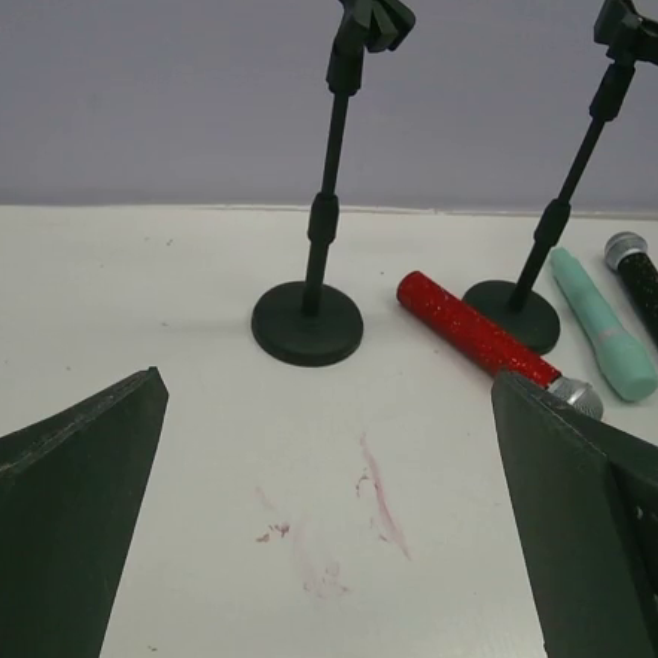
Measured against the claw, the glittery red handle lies right.
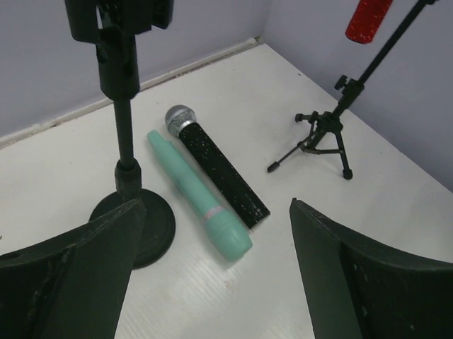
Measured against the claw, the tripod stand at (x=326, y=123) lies right.
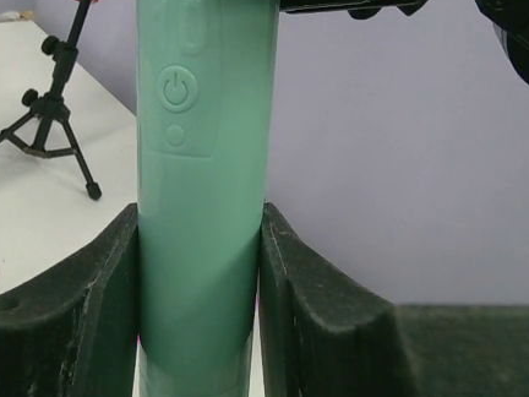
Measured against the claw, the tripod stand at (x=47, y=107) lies left.
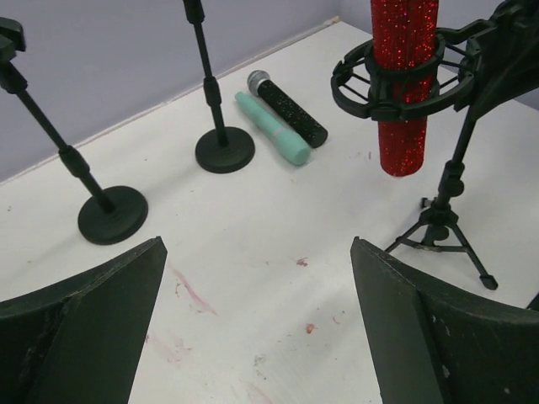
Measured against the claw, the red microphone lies right.
